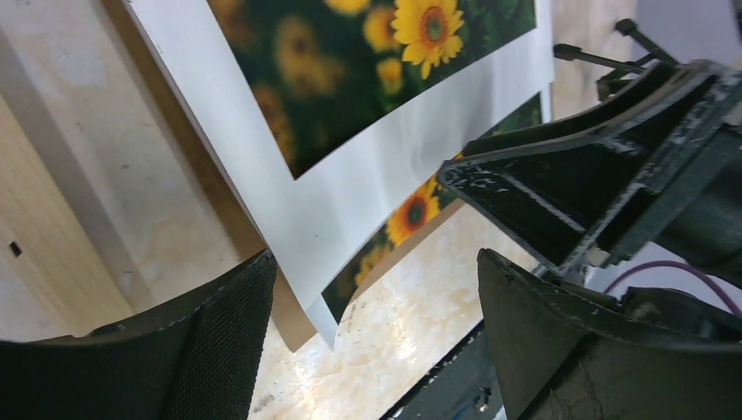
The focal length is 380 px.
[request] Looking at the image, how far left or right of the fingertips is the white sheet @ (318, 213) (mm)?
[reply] Left by 30 millimetres
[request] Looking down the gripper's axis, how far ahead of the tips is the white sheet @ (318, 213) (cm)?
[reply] Approximately 3.9 centimetres
